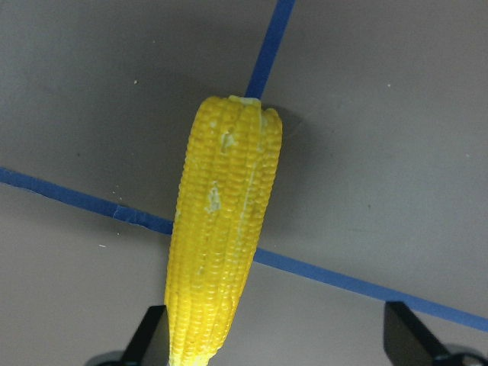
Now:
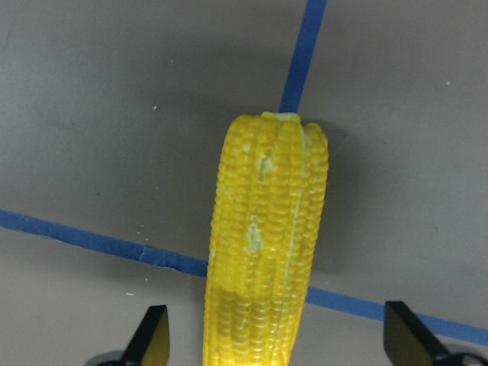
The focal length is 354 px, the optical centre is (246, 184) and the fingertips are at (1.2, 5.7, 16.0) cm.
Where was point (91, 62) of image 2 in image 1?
[80, 35]
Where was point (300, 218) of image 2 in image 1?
[253, 186]
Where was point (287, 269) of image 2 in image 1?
[240, 227]
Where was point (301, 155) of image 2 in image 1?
[258, 134]
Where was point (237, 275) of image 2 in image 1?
[198, 230]
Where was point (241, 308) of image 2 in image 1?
[199, 257]
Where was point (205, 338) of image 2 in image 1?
[167, 283]
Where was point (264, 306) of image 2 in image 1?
[219, 256]
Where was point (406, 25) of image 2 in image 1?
[359, 32]
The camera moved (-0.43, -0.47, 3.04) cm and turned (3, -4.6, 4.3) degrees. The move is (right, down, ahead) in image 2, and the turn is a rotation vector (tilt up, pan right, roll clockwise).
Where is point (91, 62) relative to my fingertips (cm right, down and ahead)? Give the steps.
Same point in image 1: (80, 35)
Lens distortion: small, but the point shifts too little to triangulate reliably
Depth by eye ≈ 18.5 cm
Right of the camera = (x - centre x) * depth / focal length = (91 - 246) * 18.5 / 354 = -8.1 cm
Down from the camera = (y - centre y) * depth / focal length = (62 - 184) * 18.5 / 354 = -6.4 cm
Offset = (right, down, depth) - fingertips = (-8.1, -6.4, 18.5) - (1.2, 5.7, 16.0) = (-9.3, -12.1, 2.5) cm
Would closing now pinch that exact spot? no
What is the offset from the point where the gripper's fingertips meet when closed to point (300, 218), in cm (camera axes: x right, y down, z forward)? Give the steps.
Same point in image 1: (253, 186)
Lens distortion: small
Corrected for the turn = (253, 186) rotated by (-3, 4.6, -4.3) degrees = (282, 203)
Parallax in x = 282 - 300 = -18 px
Pixels from centre = 282 - 246 = 36 px
Depth = (focal length * move right - pixels from centre * move ahead) / parallax = (354 * (-0.43) - 36 * 3.04) / (-18) = (-152.22 - 109.44) / (-18) = -261.66 / (-18) = 14.5 cm
Right of the camera = (x - centre x) * depth / focal length = (300 - 246) * 14.5 / 354 = 2.2 cm
Down from the camera = (y - centre y) * depth / focal length = (218 - 184) * 14.5 / 354 = 1.4 cm
Offset = (right, down, depth) - fingertips = (2.2, 1.4, 14.5) - (1.2, 5.7, 16.0) = (1.0, -4.3, -1.5) cm
Would closing now pinch that exact spot? no
